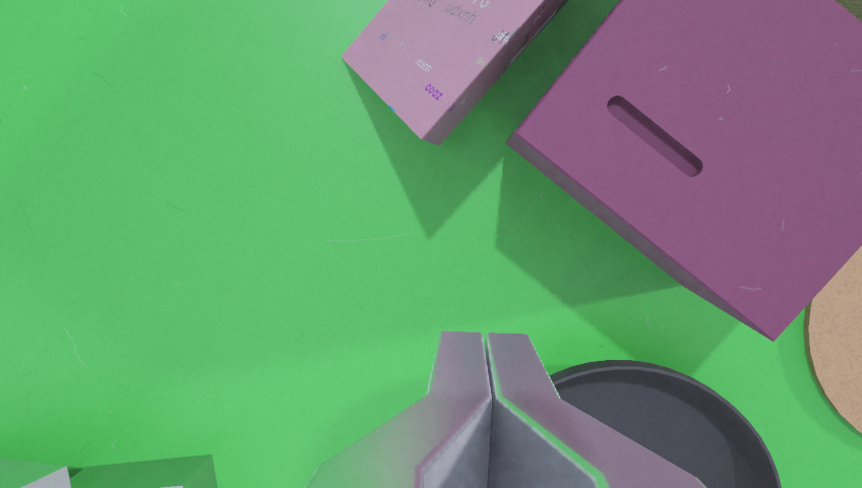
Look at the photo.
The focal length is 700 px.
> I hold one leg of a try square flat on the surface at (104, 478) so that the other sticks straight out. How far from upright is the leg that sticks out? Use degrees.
90°
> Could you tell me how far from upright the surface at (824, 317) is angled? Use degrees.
90°
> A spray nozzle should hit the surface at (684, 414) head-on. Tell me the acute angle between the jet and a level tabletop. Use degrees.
90°
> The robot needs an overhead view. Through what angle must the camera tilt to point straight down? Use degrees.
8°
